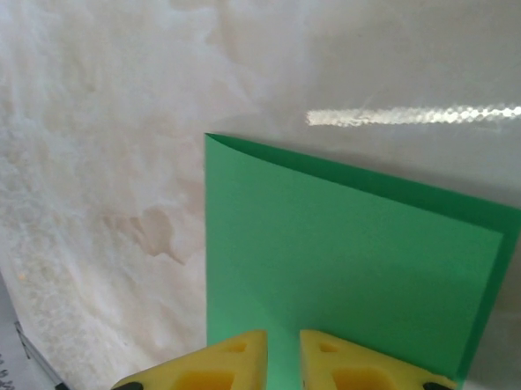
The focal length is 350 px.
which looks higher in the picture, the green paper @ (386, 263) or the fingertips the green paper @ (386, 263)
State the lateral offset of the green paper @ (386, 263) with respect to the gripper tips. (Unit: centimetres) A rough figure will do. 2 to the right
